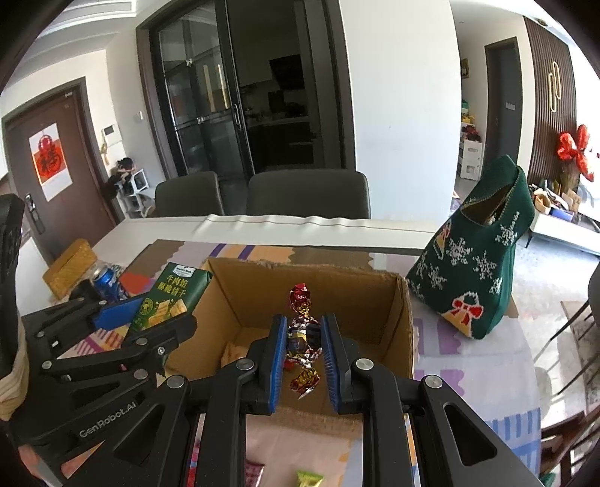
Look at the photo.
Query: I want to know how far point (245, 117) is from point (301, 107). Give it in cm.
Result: ~210.0 centimetres
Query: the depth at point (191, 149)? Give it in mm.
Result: ~1583 millimetres
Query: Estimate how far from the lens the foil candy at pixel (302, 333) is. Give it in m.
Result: ~0.114 metres
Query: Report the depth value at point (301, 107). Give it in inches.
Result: ~115.5 inches
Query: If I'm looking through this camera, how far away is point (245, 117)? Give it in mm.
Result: ~1327 millimetres
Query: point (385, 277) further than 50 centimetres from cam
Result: no
